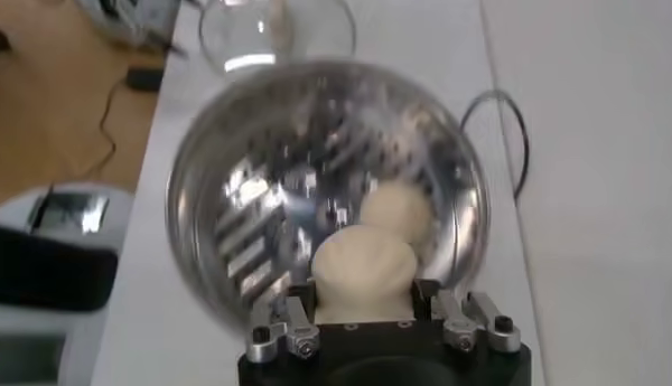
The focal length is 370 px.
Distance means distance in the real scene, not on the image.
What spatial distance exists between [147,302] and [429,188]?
398 millimetres

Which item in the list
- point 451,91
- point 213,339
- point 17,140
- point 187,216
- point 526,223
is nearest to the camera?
point 187,216

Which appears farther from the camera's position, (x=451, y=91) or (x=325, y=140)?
(x=451, y=91)

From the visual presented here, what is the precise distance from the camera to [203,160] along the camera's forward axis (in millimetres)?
381

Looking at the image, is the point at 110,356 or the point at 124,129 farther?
the point at 124,129

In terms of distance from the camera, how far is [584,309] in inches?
21.30

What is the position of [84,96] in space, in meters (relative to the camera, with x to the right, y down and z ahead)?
(-1.007, -0.385, 1.506)

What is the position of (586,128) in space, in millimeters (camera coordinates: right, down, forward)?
(464, -120, 669)

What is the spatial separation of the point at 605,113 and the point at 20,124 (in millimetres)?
1868

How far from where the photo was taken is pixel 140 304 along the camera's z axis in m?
0.492

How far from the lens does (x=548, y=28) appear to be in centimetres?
75.3

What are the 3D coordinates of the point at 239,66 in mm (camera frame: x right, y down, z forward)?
(-166, -217, 644)

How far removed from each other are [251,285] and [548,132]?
583 mm

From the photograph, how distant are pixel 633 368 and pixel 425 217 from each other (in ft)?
1.418

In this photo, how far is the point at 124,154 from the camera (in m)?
1.421

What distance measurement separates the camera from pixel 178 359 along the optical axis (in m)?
0.470

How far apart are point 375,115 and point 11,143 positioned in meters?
1.572

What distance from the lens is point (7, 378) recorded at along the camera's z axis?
853 mm

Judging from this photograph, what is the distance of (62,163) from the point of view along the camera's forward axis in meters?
1.380

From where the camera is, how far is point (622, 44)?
0.750 m

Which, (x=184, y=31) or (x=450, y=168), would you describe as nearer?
(x=450, y=168)

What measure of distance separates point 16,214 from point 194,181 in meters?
1.056

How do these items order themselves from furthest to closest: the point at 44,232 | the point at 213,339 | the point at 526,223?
the point at 44,232, the point at 526,223, the point at 213,339
